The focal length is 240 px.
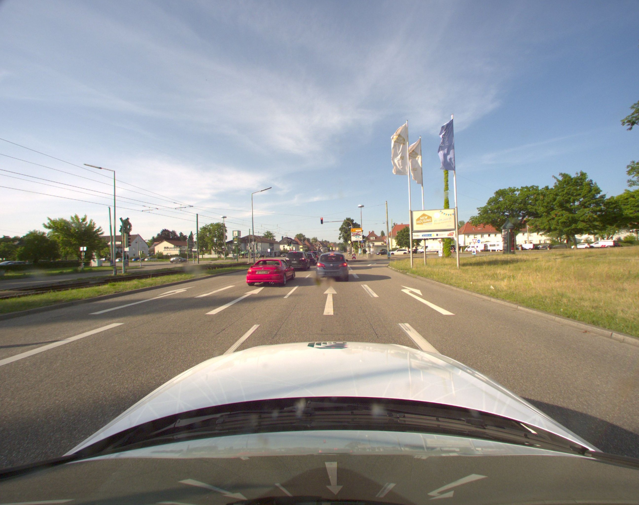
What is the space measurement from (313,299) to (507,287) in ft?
23.2

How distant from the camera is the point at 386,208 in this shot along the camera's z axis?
135ft

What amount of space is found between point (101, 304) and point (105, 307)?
0.69 m

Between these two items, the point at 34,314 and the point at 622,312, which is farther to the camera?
the point at 34,314

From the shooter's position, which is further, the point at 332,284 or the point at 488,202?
the point at 488,202

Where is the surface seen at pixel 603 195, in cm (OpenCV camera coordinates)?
(3780, -745, 3232)

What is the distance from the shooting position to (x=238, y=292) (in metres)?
9.21

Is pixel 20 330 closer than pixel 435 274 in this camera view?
Yes

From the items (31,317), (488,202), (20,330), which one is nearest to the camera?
(20,330)

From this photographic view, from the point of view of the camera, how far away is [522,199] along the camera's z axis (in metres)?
46.8

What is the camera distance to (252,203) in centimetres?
2785

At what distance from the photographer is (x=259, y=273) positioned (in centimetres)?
1056

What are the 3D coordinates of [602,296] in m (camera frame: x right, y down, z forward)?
(8.25, 1.32, 7.07)

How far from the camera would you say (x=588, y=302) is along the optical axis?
239 inches

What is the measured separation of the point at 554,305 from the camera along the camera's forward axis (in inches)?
235

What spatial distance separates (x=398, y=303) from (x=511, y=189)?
60282 millimetres

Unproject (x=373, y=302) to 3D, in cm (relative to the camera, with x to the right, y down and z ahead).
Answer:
(147, 151, 707)

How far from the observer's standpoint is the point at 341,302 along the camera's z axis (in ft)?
23.8

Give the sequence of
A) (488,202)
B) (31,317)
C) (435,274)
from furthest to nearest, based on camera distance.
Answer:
(488,202)
(435,274)
(31,317)

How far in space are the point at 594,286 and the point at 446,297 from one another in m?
5.79

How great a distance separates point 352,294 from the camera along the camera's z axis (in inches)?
335

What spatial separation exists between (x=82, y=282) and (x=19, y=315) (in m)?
13.4

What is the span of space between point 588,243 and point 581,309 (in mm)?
94576
